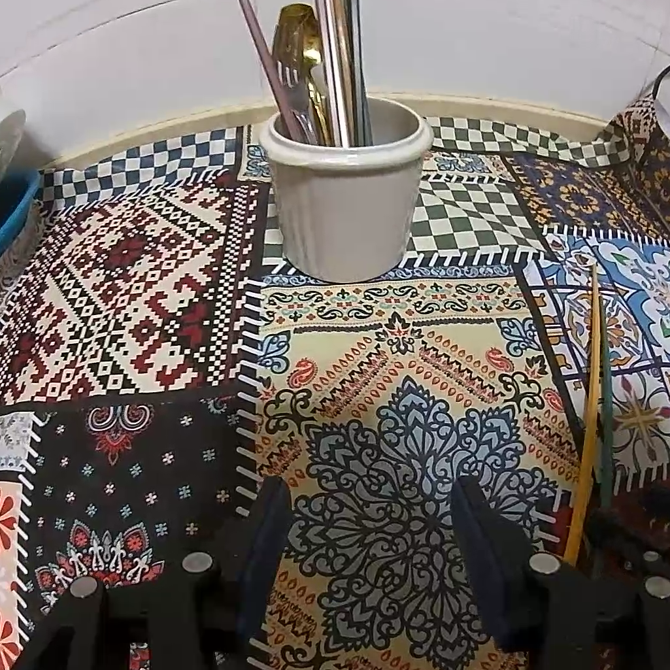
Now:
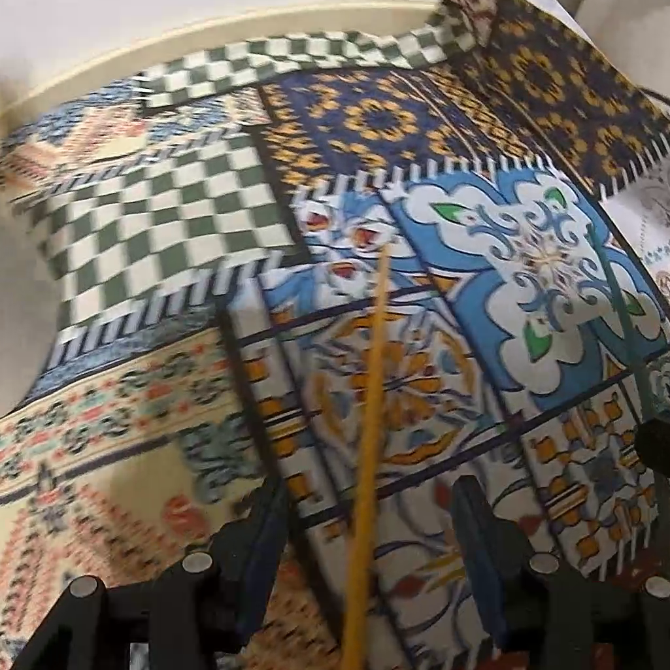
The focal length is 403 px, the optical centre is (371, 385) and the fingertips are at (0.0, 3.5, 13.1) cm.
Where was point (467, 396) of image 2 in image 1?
[635, 342]
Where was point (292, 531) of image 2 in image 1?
[557, 380]
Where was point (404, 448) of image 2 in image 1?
[608, 357]
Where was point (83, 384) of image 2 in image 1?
[429, 281]
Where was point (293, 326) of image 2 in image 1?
[555, 287]
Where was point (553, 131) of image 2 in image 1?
out of view
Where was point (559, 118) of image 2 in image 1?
out of view
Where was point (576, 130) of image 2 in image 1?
out of view
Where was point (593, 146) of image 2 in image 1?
out of view
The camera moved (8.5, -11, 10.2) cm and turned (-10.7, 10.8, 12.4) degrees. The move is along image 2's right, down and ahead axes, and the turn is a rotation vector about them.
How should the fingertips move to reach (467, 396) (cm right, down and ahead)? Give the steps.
In image 1: (635, 342)
Lens distortion: too large to triangulate
Estimated depth ≈ 14.5 cm
Right of the camera = (x - centre x) · depth / focal length = (467 - 371) · 14.5 / 403 = 3.5 cm
Down from the camera = (y - centre y) · depth / focal length = (396 - 385) · 14.5 / 403 = 0.4 cm
Offset = (right, down, depth) - fingertips = (3.5, 0.4, 14.5) - (0.0, 3.5, 13.1) = (3.5, -3.1, 1.4) cm
Is that point where the fingertips would close? no
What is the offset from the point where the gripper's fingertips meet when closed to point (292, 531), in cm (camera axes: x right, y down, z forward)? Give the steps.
In image 1: (557, 380)
Lens distortion: large, but it has little effect on this depth
Without the rotation = (557, 380) rotated by (10.7, -10.8, -12.4) degrees = (462, 276)
Parallax in y = 276 - 531 = -255 px
Pixels from centre = 276 - 385 = -109 px
Depth = (focal length · move down - pixels from centre · move ahead) / parallax = (403 · (-11) - (-109) · 10.2) / (-255) = (-4433 - (-1111.8)) / (-255) = -3321.2 / (-255) = 13.0 cm
Right of the camera ≈ -2.7 cm
Down from the camera ≈ 5.0 cm
Offset = (right, down, depth) - fingertips = (-2.7, 5.0, 13.0) - (0.0, 3.5, 13.1) = (-2.7, 1.5, -0.1) cm
Is that point where the fingertips would close? maybe
